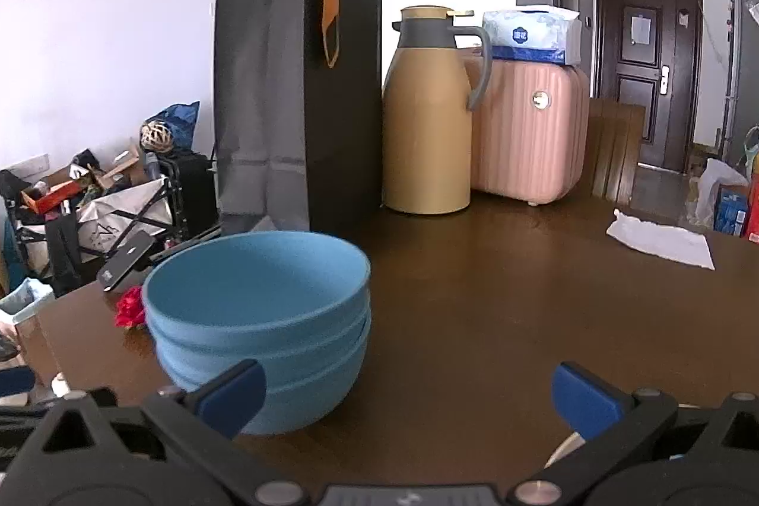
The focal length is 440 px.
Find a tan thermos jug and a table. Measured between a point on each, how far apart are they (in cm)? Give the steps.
Tan thermos jug: pixel (429, 116), depth ≈ 61.2 cm
Table: pixel (528, 306), depth ≈ 43.9 cm
Gap in the image plane ≈ 27.1 cm
Depth gap = 61.2 - 43.9 = 17.3 cm
Distance = sqrt(gap in the image plane^2 + depth gap^2) = sqrt(27.1^2 + 17.3^2) = 32.2 cm
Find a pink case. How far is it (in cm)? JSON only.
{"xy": [528, 129], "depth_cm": 65.5}
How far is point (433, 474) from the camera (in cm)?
25.8
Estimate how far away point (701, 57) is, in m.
3.606
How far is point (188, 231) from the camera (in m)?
2.029
